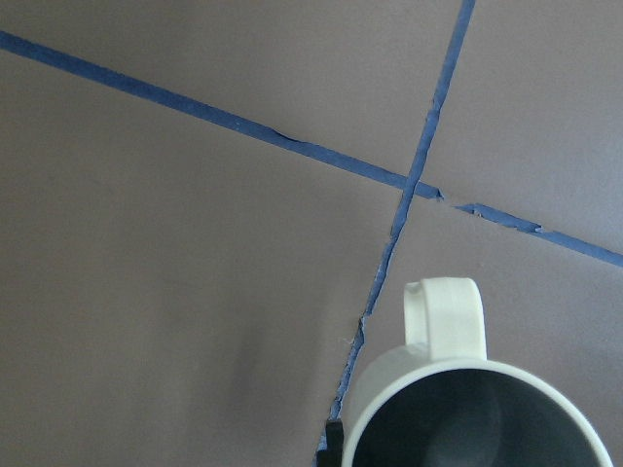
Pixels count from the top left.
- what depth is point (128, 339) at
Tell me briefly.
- 0.305 metres, roughly.
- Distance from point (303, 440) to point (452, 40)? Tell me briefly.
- Roughly 0.319 metres in a straight line.
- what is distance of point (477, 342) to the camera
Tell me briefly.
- Roughly 0.169 metres from the viewpoint.
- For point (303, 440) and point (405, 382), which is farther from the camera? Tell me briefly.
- Point (303, 440), I'd say.
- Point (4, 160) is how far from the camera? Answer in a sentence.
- I'd estimate 0.273 metres.
